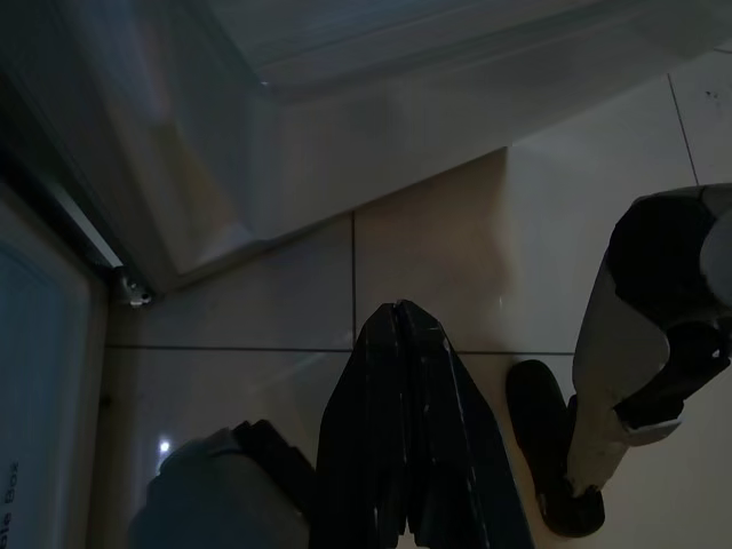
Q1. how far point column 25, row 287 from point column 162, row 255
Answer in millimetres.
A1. 104 millimetres

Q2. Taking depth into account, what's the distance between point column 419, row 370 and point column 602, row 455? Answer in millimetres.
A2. 464 millimetres

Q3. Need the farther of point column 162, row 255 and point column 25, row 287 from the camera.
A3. point column 162, row 255

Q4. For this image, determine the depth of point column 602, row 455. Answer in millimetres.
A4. 452 millimetres

